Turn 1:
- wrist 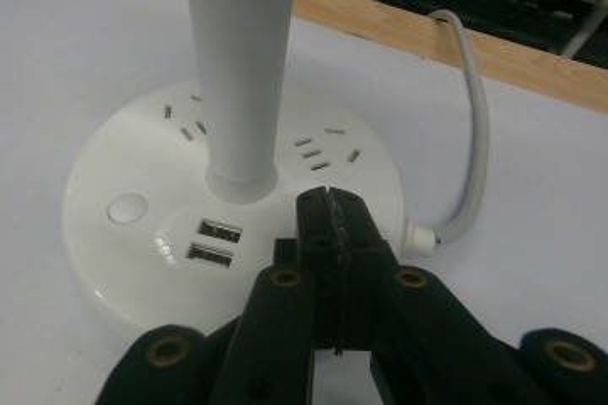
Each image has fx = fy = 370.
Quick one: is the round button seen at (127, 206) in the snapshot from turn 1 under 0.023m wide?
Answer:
Yes.
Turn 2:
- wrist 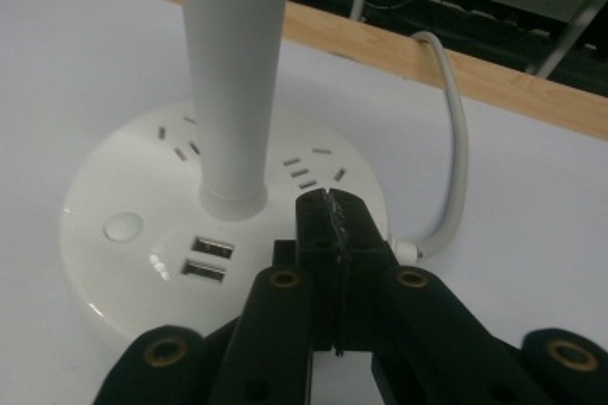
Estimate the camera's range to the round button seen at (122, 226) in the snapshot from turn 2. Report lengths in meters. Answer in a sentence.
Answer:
The z-distance from the camera to the round button seen at (122, 226) in the snapshot from turn 2 is 0.121m.
